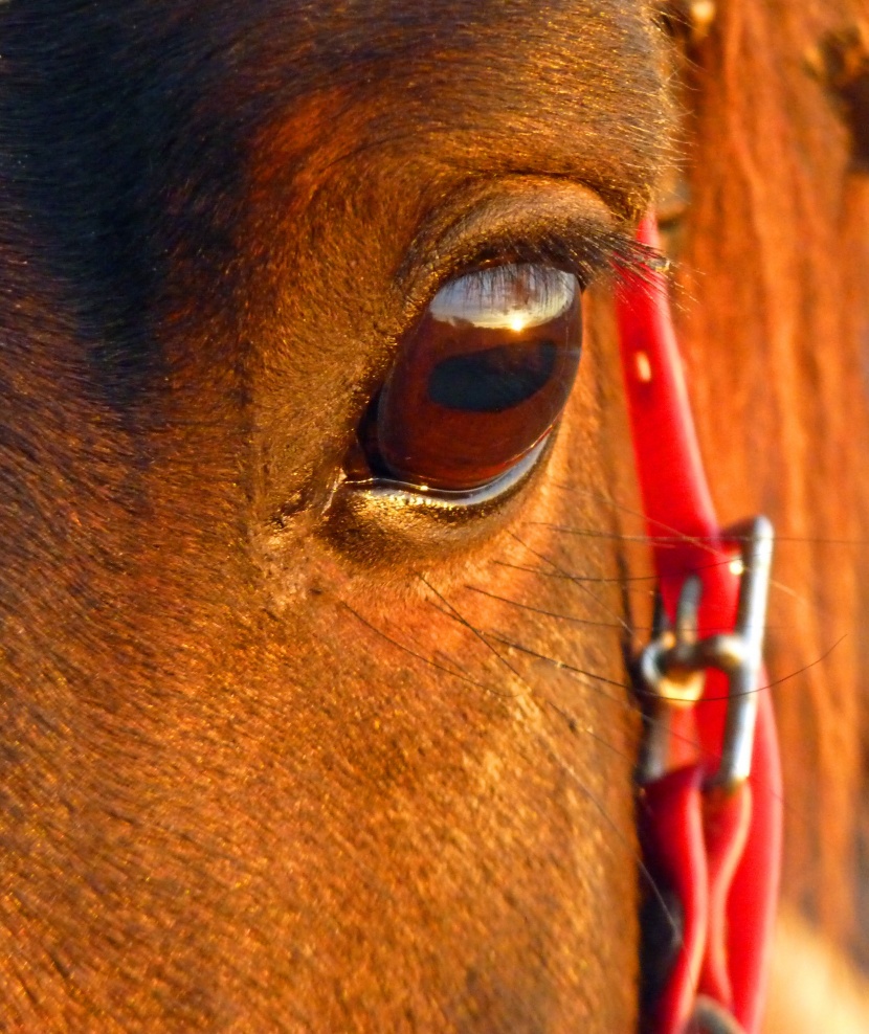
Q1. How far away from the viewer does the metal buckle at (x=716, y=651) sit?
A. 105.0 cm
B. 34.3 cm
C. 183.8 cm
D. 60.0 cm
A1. B

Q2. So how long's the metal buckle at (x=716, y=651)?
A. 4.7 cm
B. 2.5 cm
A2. A

